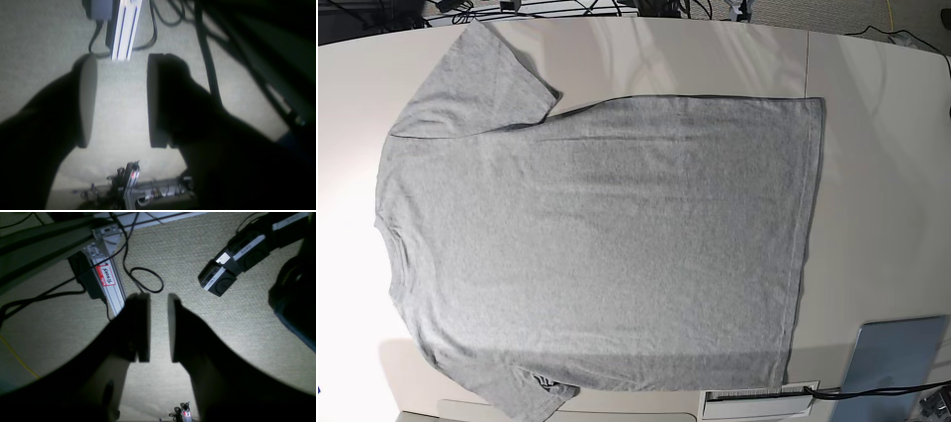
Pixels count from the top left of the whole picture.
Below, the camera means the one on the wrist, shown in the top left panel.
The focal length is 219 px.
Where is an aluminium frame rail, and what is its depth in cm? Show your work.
Position in the image: (128, 13)
Edge pixels: (119, 8), (139, 11)
Span in the image = √((139 - 119)² + (11 - 8)²) = 20 px
Physical span ≈ 5.6 cm
Depth = focal length · physical span / span in the image = 219 · 5.6 / 20 = 61.3 cm
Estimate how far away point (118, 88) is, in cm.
82.3
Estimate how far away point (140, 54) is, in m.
0.721
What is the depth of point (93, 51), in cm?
69.2
